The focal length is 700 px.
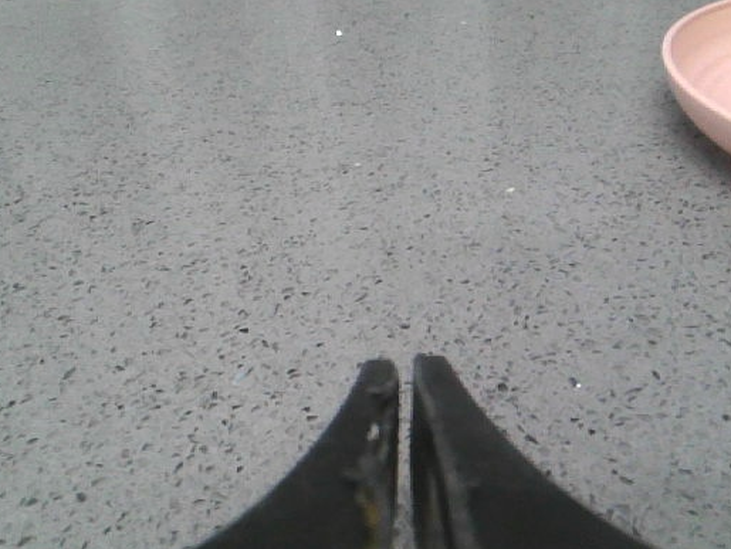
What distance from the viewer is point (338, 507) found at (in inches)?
2.75

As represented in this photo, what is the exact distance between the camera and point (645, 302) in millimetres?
198

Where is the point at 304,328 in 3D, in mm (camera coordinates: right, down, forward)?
(-17, 15, 202)

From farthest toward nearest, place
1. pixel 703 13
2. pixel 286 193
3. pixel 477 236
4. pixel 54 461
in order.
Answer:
pixel 703 13
pixel 286 193
pixel 477 236
pixel 54 461

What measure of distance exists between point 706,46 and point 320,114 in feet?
0.58

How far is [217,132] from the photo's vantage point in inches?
12.29

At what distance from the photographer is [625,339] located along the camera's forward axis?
7.37 inches

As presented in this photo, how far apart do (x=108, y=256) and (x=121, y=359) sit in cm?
5.4

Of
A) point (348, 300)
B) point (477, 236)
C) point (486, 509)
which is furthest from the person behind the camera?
point (477, 236)

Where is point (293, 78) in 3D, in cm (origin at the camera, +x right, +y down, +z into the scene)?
(-3.7, -10.1, 36.0)

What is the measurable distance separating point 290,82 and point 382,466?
303mm

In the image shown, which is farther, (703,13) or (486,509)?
(703,13)

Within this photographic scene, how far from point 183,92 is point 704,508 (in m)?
0.30

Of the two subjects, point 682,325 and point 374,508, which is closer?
point 374,508

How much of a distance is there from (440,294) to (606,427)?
63mm

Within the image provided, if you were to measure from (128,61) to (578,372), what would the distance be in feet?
1.05

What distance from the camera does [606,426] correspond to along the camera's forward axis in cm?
16.5

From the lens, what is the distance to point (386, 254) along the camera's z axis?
228mm

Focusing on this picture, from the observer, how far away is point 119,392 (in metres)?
0.19

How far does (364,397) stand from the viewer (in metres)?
0.10

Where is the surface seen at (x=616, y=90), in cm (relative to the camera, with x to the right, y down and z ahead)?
(11.7, -8.6, 31.8)

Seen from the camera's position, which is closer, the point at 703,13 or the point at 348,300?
the point at 348,300

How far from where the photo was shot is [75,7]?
49.2 cm
